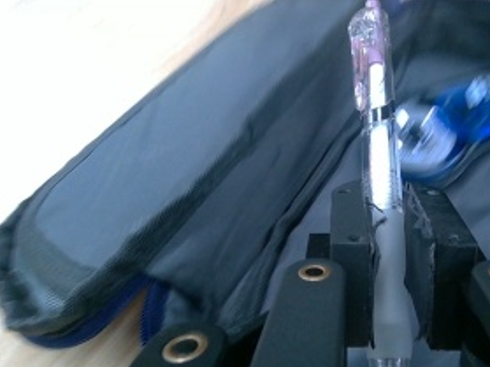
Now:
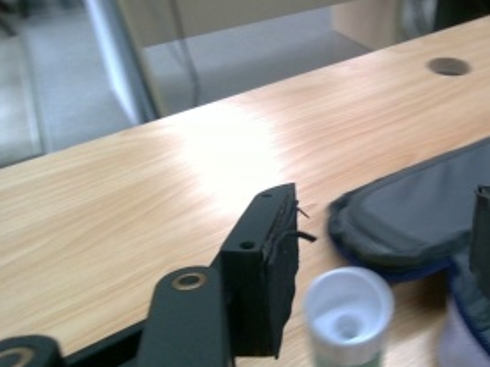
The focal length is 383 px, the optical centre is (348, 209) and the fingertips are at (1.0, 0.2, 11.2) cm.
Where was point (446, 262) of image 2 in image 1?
[140, 282]
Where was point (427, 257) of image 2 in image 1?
[96, 294]
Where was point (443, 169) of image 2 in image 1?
[148, 114]
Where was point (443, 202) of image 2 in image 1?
[134, 178]
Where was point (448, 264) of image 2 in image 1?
[145, 283]
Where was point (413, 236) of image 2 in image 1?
[84, 261]
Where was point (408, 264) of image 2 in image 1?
[77, 317]
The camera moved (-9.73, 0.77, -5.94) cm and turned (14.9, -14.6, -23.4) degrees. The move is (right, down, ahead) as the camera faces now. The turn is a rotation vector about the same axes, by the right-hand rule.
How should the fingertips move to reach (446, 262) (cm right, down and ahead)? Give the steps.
Match in image 1: (140, 282)
Lens distortion: small
Without the rotation = (140, 282) rotated by (-14.9, 14.6, 23.4) degrees = (214, 308)
Shift in x = 214 - 446 = -232 px
Pixels from centre = 214 - 348 = -134 px
Depth = (focal length * move right - pixels from centre * move ahead) / shift = (383 * (-9.73) - (-134) * (-5.94)) / (-232) = (-3726.59 - 795.96) / (-232) = -4522.55 / (-232) = 19.5 cm
Right of the camera = (x - centre x) * depth / focal length = (446 - 348) * 19.5 / 383 = 5.0 cm
Down from the camera = (y - centre y) * depth / focal length = (262 - 209) * 19.5 / 383 = 2.7 cm
Offset = (right, down, depth) - fingertips = (5.0, 2.7, 19.5) - (1.0, 0.2, 11.2) = (4.0, 2.5, 8.3) cm
Would closing now pinch that exact spot? no
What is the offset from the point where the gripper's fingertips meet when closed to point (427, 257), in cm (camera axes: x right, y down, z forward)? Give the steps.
Match in image 1: (96, 294)
Lens distortion: small
Without the rotation = (96, 294) rotated by (-14.9, 14.6, 23.4) degrees = (176, 301)
Shift in x = 176 - 427 = -251 px
Pixels from centre = 176 - 348 = -172 px
Depth = (focal length * move right - pixels from centre * move ahead) / shift = (383 * (-9.73) - (-172) * (-5.94)) / (-251) = (-3726.59 - 1021.68) / (-251) = -4748.27 / (-251) = 18.9 cm
Right of the camera = (x - centre x) * depth / focal length = (427 - 348) * 18.9 / 383 = 3.9 cm
Down from the camera = (y - centre y) * depth / focal length = (257 - 209) * 18.9 / 383 = 2.4 cm
Offset = (right, down, depth) - fingertips = (3.9, 2.4, 18.9) - (1.0, 0.2, 11.2) = (2.9, 2.2, 7.7) cm
Would closing now pinch that exact spot? no
